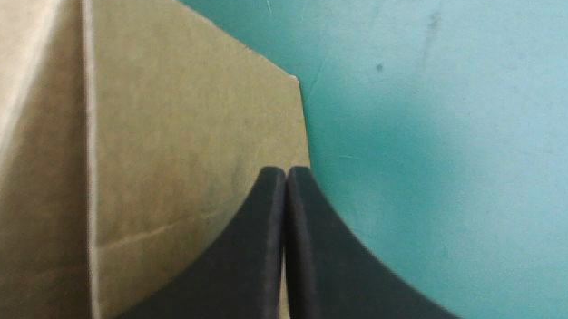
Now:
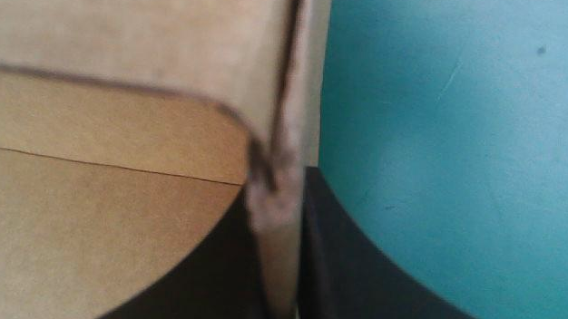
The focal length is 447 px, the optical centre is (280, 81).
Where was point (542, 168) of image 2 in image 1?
[383, 166]
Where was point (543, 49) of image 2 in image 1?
[381, 65]
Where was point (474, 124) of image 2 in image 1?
[329, 129]
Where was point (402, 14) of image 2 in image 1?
[273, 36]
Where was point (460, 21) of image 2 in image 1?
[318, 42]
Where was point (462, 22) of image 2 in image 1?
[319, 43]
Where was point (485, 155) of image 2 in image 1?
[339, 156]
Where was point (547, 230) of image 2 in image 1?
[389, 221]
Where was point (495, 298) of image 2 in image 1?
hidden
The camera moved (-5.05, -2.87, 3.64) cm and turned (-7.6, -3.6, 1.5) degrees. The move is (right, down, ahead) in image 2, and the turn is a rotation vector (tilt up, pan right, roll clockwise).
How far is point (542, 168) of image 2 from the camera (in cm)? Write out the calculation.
Match in image 1: (383, 166)
Lens distortion: small
Corrected for the turn = (383, 166) rotated by (7.6, 3.6, -1.5) degrees = (413, 104)
Parallax in x = 413 - 542 = -129 px
Pixels from centre = 413 - 280 = 133 px
Depth = (focal length × move right - pixels from centre × move ahead) / parallax = (447 × (-5.05) - 133 × 3.64) / (-129) = (-2257.35 - 484.12) / (-129) = -2741.47 / (-129) = 21.3 cm
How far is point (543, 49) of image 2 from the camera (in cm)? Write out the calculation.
Match in image 1: (381, 65)
Lens distortion: small
Corrected for the turn = (381, 65) rotated by (7.6, 3.6, -1.5) degrees = (411, 1)
Parallax in x = 411 - 543 = -132 px
Pixels from centre = 411 - 280 = 131 px
Depth = (focal length × move right - pixels from centre × move ahead) / parallax = (447 × (-5.05) - 131 × 3.64) / (-132) = (-2257.35 - 476.84) / (-132) = -2734.19 / (-132) = 20.7 cm
